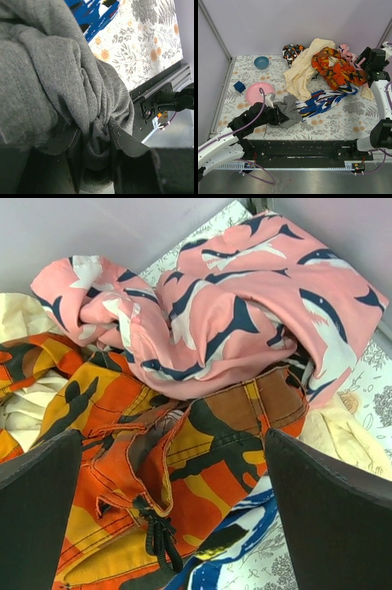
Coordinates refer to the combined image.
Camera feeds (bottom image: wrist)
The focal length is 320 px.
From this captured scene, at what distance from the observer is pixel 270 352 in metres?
0.307

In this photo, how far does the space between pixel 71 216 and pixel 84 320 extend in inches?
6.35

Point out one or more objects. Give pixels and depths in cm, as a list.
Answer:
- pink printed fabric (231, 320): 28.7 cm
- orange-red patterned fabric (181, 467): 26.9 cm

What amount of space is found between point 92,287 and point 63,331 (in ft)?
0.192

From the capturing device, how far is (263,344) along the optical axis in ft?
1.024

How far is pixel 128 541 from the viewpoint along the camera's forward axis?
23.0cm

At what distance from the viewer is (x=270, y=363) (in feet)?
1.021

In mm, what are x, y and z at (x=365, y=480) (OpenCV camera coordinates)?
(46, 23, 88)

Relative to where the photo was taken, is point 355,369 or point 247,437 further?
point 355,369

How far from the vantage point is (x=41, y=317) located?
1.262ft

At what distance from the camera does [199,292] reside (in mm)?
318

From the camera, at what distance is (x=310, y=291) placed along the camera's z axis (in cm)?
32.7

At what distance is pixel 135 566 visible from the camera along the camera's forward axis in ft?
0.746

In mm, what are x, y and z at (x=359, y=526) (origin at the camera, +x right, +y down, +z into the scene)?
(37, 30, 75)

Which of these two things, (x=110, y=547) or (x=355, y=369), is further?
(x=355, y=369)

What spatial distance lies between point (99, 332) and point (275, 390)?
0.201 meters

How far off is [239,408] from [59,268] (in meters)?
0.246

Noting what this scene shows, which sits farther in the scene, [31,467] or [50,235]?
[50,235]
